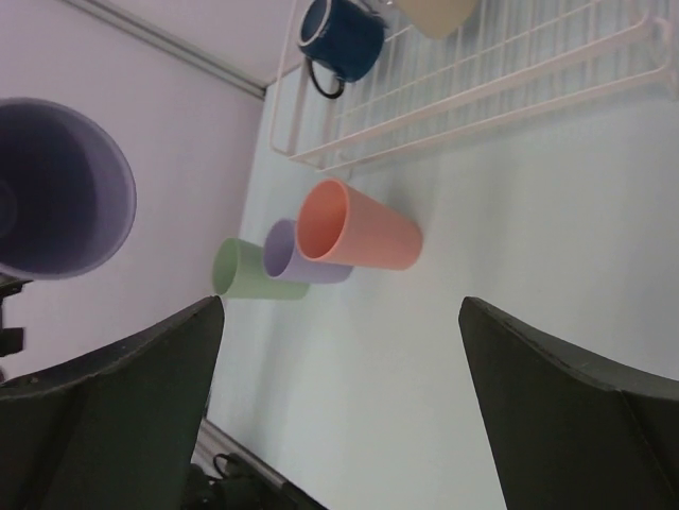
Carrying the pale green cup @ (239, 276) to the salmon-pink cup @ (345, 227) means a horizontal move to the right in the frame.
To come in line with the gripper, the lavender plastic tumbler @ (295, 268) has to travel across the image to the right.
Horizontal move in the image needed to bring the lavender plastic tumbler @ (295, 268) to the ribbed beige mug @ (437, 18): right.
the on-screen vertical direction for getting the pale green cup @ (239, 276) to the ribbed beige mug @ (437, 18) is up
